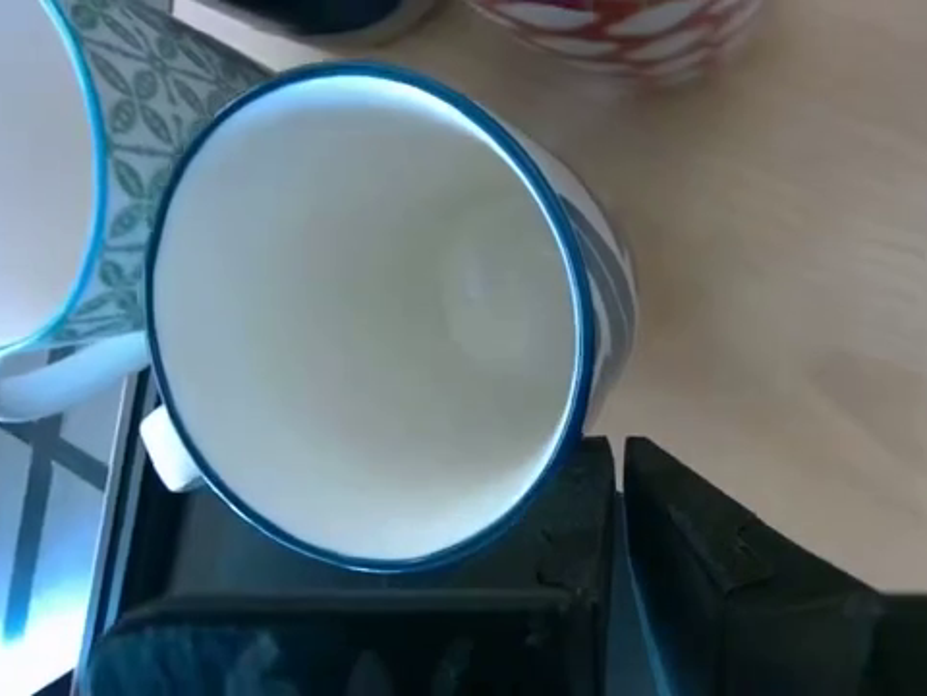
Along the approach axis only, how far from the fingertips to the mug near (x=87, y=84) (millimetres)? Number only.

23

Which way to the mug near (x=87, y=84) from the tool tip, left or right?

left

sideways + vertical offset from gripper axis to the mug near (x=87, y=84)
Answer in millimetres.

left: 94, up: 63

